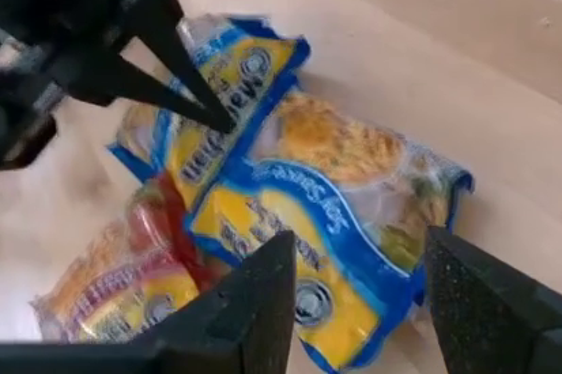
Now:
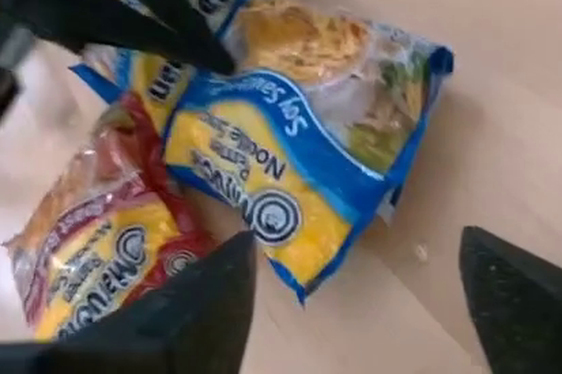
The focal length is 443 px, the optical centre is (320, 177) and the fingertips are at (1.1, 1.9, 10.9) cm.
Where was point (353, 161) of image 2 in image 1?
[383, 258]
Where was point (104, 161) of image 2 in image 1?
[136, 232]
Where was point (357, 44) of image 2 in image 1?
[389, 155]
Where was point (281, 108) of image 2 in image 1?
[322, 206]
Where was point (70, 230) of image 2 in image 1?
[100, 295]
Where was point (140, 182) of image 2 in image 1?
[169, 254]
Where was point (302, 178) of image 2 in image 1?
[338, 271]
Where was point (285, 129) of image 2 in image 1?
[327, 227]
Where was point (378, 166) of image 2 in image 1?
[406, 265]
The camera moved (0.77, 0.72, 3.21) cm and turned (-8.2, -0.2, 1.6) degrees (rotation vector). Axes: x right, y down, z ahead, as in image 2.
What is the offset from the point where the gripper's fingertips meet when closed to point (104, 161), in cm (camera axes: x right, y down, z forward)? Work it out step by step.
Same point in image 1: (136, 232)
Lens distortion: small
With the camera's turn undone = (136, 232) rotated by (8.2, 0.2, -1.6) degrees = (140, 173)
Shift in x = 140 - 104 = 36 px
Pixels from centre = 140 - 320 = -180 px
Depth = (focal length * move right - pixels from centre * move ahead) / shift = (443 * 0.77 - (-180) * 3.21) / 36 = (341.11 - (-577.8)) / 36 = 918.91 / 36 = 25.5 cm
Right of the camera = (x - centre x) * depth / focal length = (104 - 320) * 25.5 / 443 = -12.4 cm
Down from the camera = (y - centre y) * depth / focal length = (161 - 177) * 25.5 / 443 = -0.9 cm
Offset = (right, down, depth) - fingertips = (-12.4, -0.9, 25.5) - (1.1, 1.9, 10.9) = (-13.5, -2.8, 14.6) cm
If I closed now, would that point be between the fingertips? no
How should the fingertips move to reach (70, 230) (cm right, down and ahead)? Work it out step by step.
Same point in image 1: (100, 295)
Lens distortion: small
With the camera's turn undone = (100, 295) rotated by (8.2, 0.2, -1.6) degrees = (110, 235)
Shift in x = 110 - 70 = 40 px
Pixels from centre = 110 - 320 = -210 px
Depth = (focal length * move right - pixels from centre * move ahead) / shift = (443 * 0.77 - (-210) * 3.21) / 40 = (341.11 - (-674.1)) / 40 = 1015.21 / 40 = 25.4 cm
Right of the camera = (x - centre x) * depth / focal length = (70 - 320) * 25.4 / 443 = -14.3 cm
Down from the camera = (y - centre y) * depth / focal length = (230 - 177) * 25.4 / 443 = 3.0 cm
Offset = (right, down, depth) - fingertips = (-14.3, 3.0, 25.4) - (1.1, 1.9, 10.9) = (-15.4, 1.1, 14.5) cm
If I closed now, would that point be between the fingertips? no
